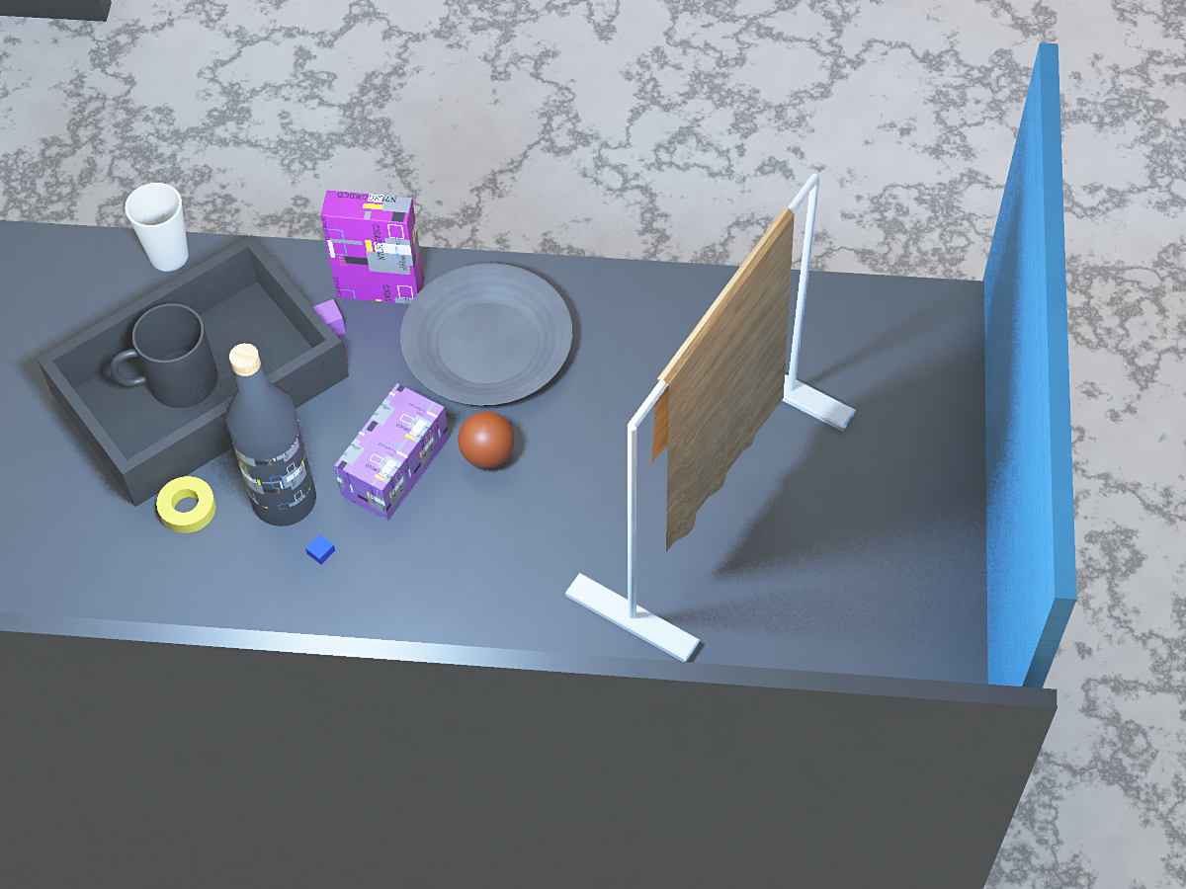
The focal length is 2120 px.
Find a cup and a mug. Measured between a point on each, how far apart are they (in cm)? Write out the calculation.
Cup: at (159, 224), depth: about 257.4 cm
Mug: at (171, 357), depth: about 259.0 cm
Gap in the image plane: about 16.0 cm
Depth gap = 259.0 - 257.4 = 1.6 cm
Straight-line distance = sqrt(gap in the image plane^2 + depth gap^2) = sqrt(16.0^2 + 1.6^2) = 16.1 cm
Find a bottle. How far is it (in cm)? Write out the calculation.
Pixel: (268, 444)
Edge pixels: (233, 443), (299, 425)
Apparent span = sqrt((299 - 233)^2 + (443 - 425)^2) = 68 px
True span: about 7.4 cm
Depth = focal length * true span / apparent span = 2120 * 7.4 / 68 = 230.7 cm
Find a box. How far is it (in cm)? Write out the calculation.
Pixel: (391, 451)
Edge pixels: (354, 502), (429, 400)
Apparent span = sqrt((429 - 354)^2 + (502 - 400)^2) = 127 px
True span: about 14.8 cm
Depth = focal length * true span / apparent span = 2120 * 14.8 / 127 = 247.1 cm
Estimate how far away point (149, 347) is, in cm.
255.1
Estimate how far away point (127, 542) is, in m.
2.46
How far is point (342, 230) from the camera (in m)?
2.52
